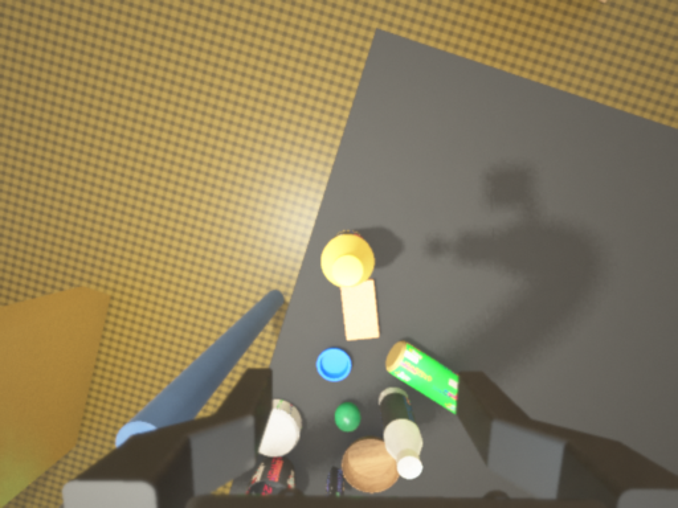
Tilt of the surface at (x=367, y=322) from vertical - 90 degrees
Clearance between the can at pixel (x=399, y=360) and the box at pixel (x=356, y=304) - 1.3 inches
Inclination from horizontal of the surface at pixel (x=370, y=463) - 0 degrees
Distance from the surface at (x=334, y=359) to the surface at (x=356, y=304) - 4.2 inches
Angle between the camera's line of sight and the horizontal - 83 degrees
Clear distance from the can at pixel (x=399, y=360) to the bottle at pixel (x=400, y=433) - 1.0 inches
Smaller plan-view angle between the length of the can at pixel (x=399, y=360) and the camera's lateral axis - 33 degrees
